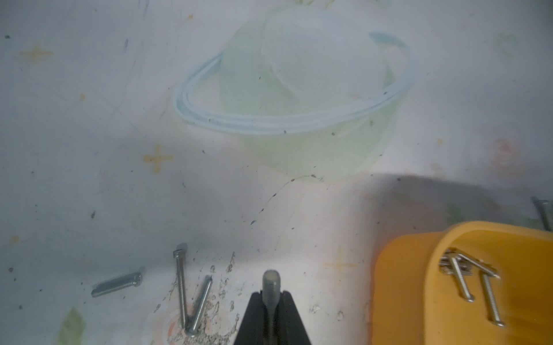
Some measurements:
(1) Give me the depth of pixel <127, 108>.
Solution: Around 17.2 centimetres
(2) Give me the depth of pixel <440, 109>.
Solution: Around 22.8 centimetres
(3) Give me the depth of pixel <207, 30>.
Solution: Around 19.8 centimetres
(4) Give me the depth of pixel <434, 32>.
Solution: Around 24.9 centimetres
